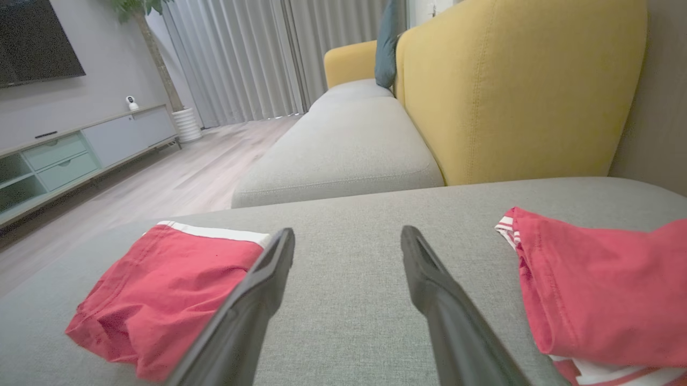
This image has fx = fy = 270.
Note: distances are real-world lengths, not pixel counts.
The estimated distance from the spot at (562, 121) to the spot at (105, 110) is 11 ft.
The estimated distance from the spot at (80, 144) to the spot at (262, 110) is 7 ft.
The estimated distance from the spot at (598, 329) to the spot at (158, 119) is 11 ft.
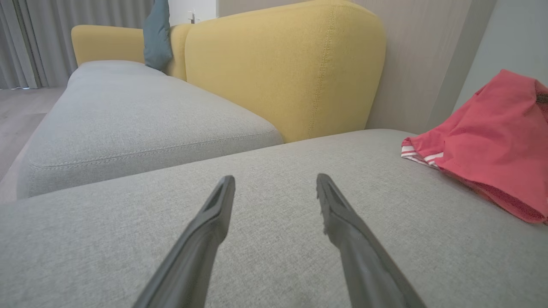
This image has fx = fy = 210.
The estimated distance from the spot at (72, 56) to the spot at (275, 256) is 12 ft.
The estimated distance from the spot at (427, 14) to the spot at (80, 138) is 3 ft.
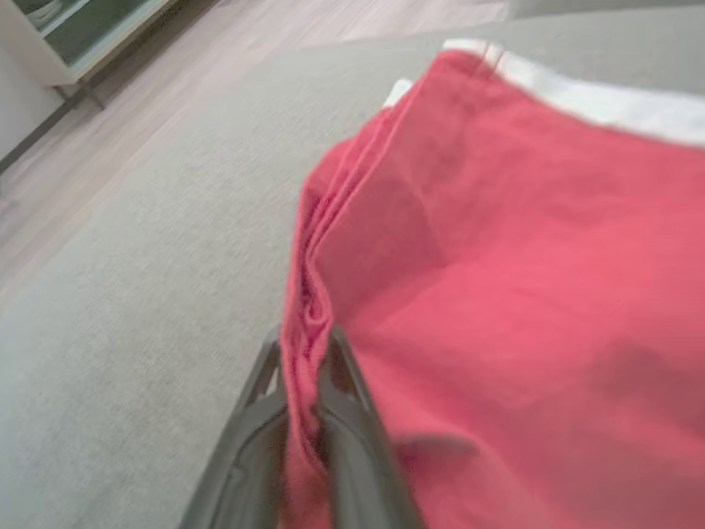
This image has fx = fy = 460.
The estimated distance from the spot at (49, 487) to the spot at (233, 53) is 6 ft.
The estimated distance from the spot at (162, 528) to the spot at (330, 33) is 5 ft.
